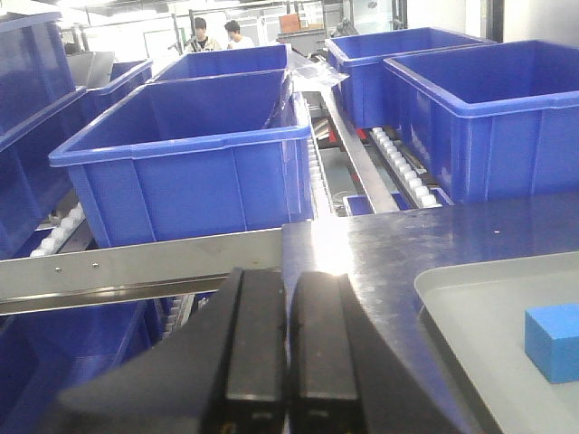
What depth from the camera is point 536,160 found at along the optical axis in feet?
1.997

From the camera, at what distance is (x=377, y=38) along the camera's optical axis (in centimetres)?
138.6

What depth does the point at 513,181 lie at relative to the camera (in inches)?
24.48

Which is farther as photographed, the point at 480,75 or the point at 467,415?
the point at 480,75

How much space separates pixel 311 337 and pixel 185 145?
1.740ft

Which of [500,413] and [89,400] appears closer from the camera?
[89,400]

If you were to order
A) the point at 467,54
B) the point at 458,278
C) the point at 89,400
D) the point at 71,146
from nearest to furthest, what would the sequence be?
the point at 89,400 → the point at 458,278 → the point at 71,146 → the point at 467,54

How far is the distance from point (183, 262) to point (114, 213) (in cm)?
11.8

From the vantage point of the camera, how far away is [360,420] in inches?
2.76

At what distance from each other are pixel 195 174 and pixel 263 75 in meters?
0.524

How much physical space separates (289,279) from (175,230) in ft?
0.624

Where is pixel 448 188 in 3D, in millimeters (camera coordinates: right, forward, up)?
(255, 679, 16)

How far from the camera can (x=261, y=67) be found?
1498mm

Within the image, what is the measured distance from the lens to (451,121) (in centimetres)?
61.5

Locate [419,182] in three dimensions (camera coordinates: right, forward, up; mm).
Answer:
(237, 762, 29)

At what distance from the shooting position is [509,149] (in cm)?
60.3

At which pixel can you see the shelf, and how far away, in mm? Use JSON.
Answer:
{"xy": [137, 269], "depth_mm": 680}

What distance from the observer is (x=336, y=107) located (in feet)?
3.495
